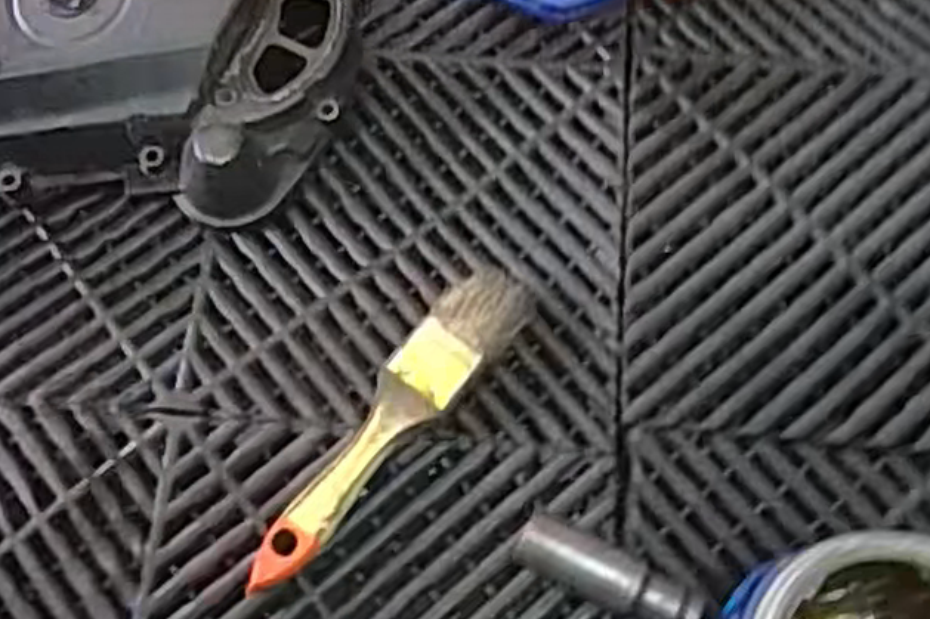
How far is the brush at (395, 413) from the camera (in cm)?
49.2
